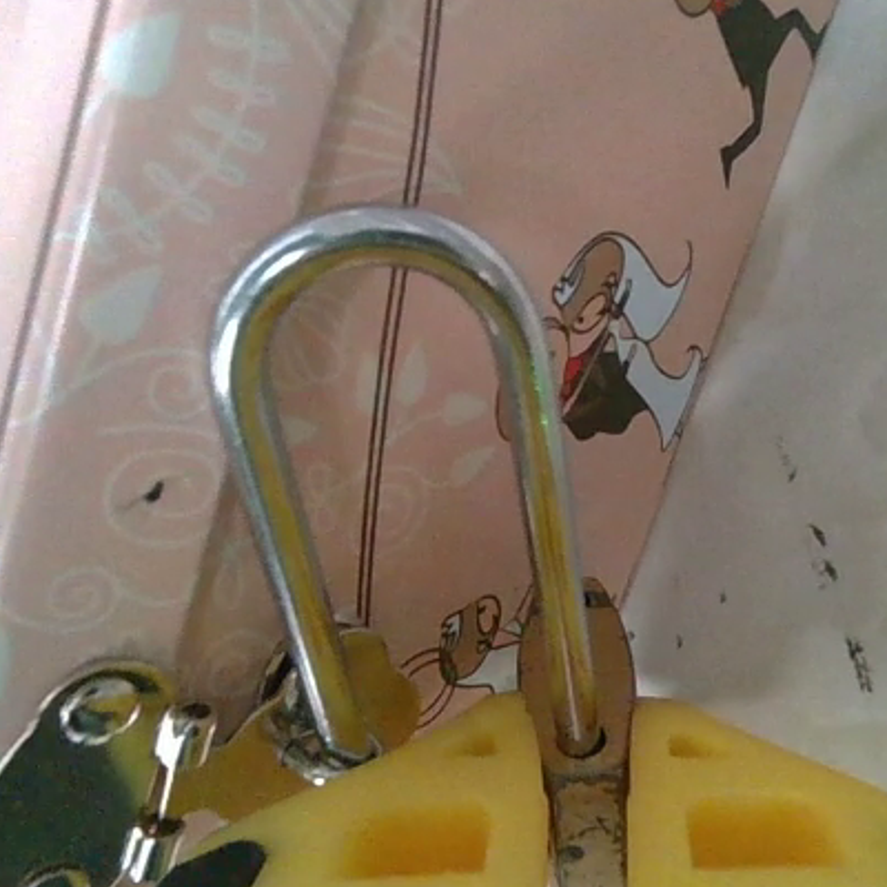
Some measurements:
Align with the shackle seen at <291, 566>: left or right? Left.
